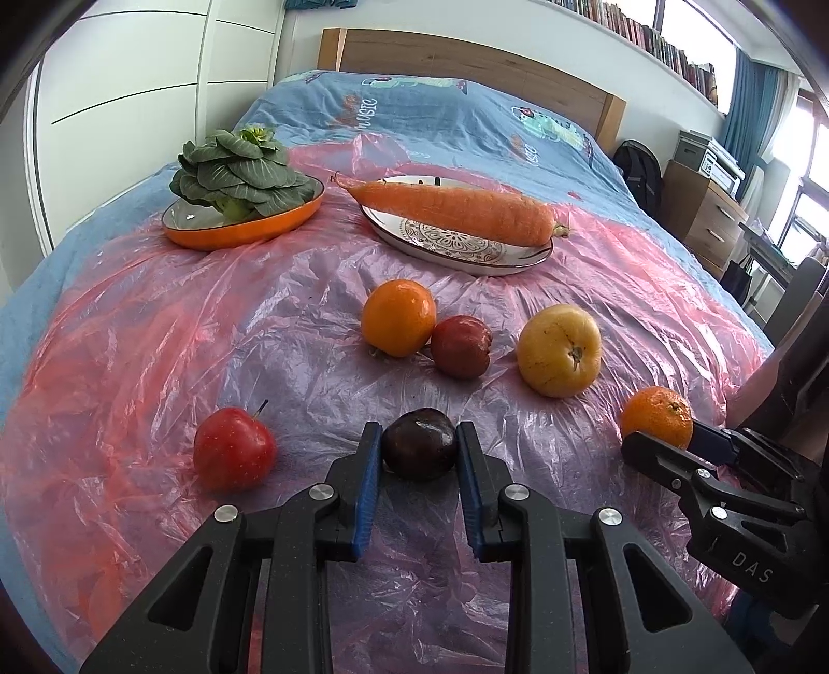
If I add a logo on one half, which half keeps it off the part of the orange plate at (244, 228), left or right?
Right.
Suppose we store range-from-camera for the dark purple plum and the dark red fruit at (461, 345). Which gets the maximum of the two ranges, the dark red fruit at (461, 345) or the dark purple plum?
The dark red fruit.
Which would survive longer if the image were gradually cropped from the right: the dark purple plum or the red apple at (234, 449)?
The red apple.
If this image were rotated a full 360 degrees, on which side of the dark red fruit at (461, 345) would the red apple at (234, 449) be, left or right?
Left.
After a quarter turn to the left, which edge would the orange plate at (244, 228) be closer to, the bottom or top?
Bottom.
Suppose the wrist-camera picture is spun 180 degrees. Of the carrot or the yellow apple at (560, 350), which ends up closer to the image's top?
The yellow apple.
